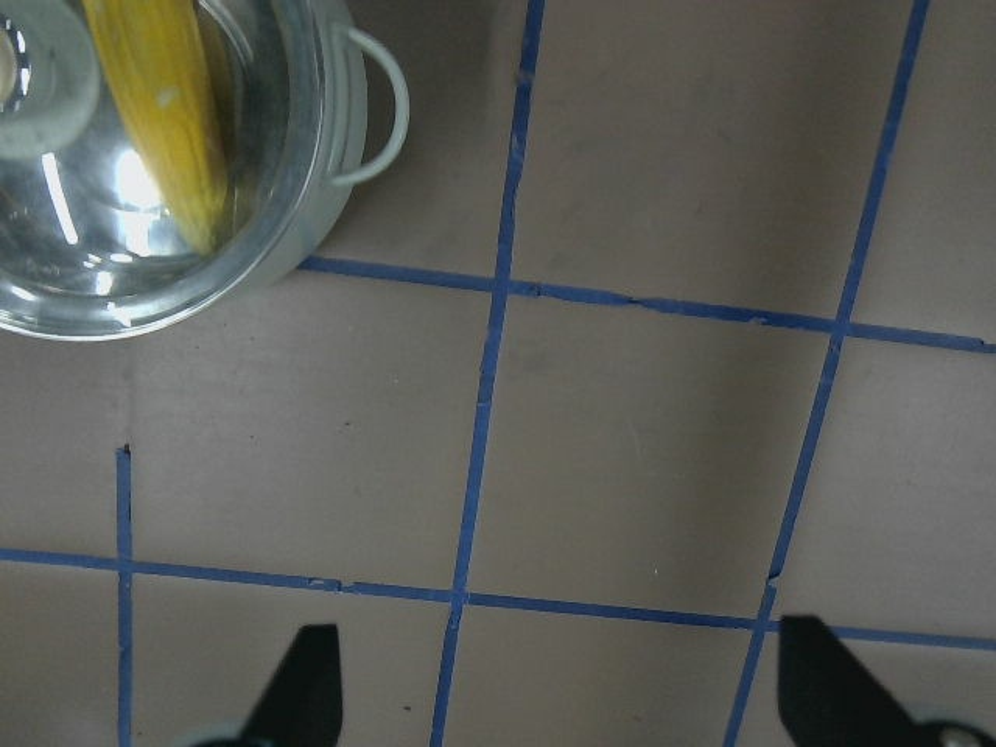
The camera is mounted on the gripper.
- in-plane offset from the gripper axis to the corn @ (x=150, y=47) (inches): left by 7.3; up by 7.9
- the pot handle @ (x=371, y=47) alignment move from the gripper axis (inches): left by 2.8; up by 7.5
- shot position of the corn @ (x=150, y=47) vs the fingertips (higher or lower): higher
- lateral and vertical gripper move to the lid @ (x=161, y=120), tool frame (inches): left by 7.2; up by 6.5
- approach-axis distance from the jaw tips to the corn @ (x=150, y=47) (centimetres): 21.0
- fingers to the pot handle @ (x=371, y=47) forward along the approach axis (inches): 7.3
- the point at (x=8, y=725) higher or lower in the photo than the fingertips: lower
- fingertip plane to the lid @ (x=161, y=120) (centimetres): 21.6
